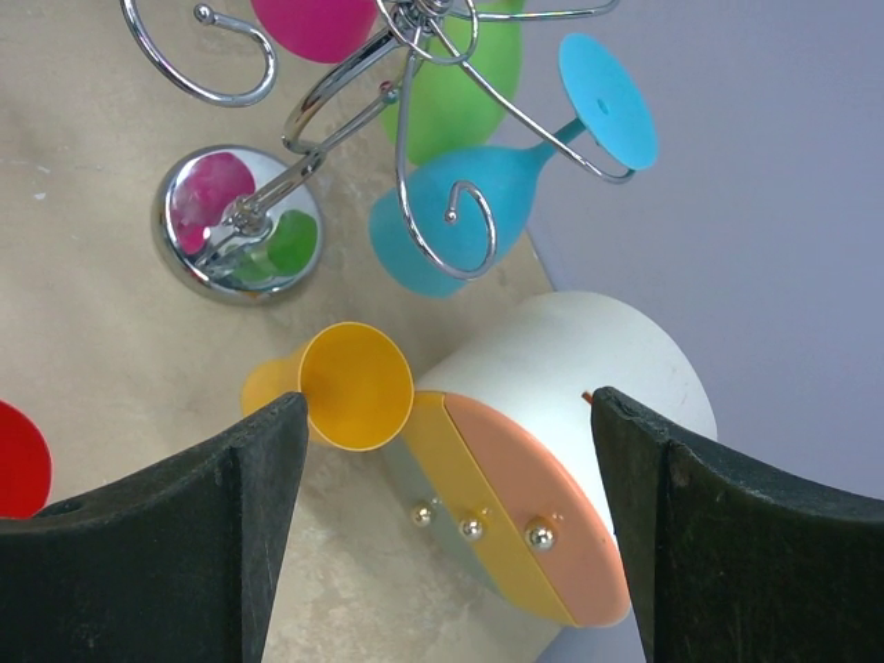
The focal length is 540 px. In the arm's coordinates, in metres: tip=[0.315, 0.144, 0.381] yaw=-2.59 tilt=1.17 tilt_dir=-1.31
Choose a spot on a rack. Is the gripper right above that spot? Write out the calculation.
Rack: at (412, 21)
Spot straight below the gripper: (200, 427)
Error right in the picture ≈ 0.017 m
Error up in the picture ≈ 0.168 m
Picture right, in the arm's axes = (cos(yaw), sin(yaw)) = (cos(-2.59), sin(-2.59)) = (-0.852, -0.524)
Picture up, in the arm's axes = (-sin(yaw), cos(yaw)) = (0.524, -0.852)
Move = error right × picture right + error up × picture up = 0.017 × (-0.852, -0.524) + 0.168 × (0.524, -0.852) = (0.074, -0.152) m
New position = tip + move = (0.315, 0.144) + (0.074, -0.152) = (0.389, -0.008) m
Distance to move = √(0.074² + (-0.152)²) = 0.169 m
Lined up (within 0.02 m)? 0.169 ≥ 0.02, so no
